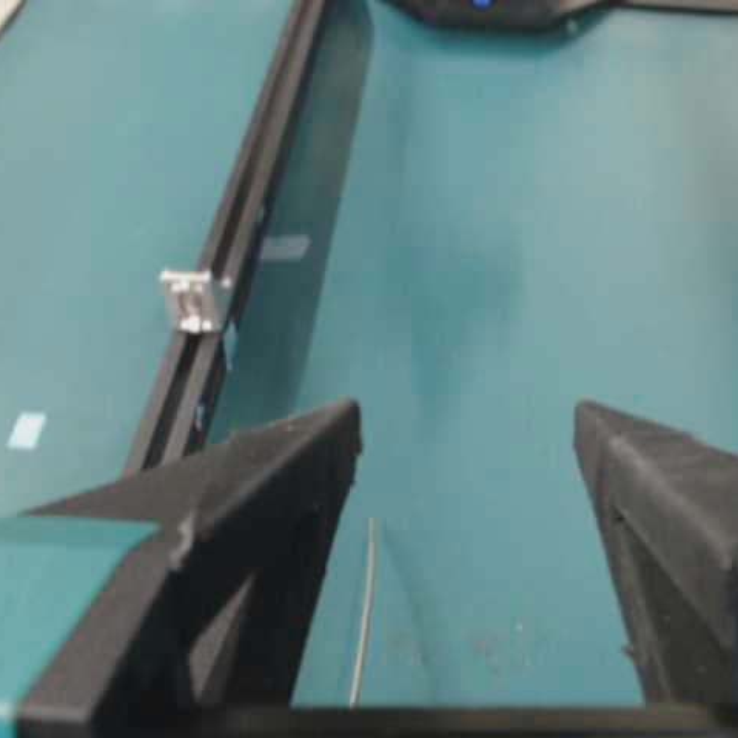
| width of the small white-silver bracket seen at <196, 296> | 25 millimeters |
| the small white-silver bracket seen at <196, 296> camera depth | 385 millimeters |
